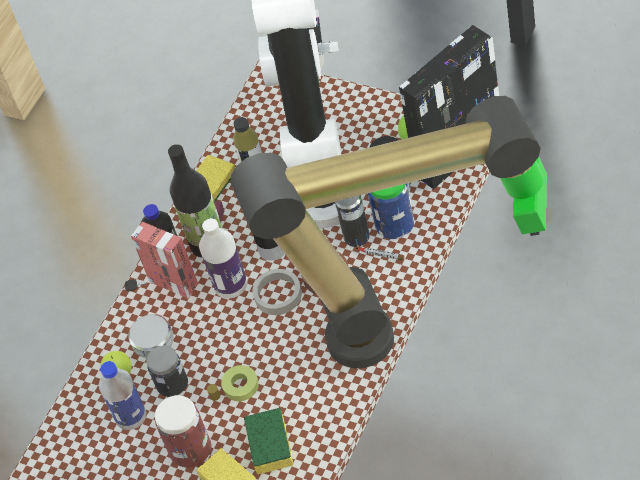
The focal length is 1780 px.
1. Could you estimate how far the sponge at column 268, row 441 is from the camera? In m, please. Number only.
3.29
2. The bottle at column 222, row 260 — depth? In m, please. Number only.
3.44
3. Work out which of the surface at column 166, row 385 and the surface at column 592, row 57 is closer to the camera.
surface at column 166, row 385
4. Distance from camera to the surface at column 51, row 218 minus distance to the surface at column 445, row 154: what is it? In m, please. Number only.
1.61
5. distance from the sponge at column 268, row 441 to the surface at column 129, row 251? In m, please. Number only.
1.39
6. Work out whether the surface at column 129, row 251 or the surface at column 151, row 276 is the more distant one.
surface at column 129, row 251
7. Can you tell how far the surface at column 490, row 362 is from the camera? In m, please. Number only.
4.22
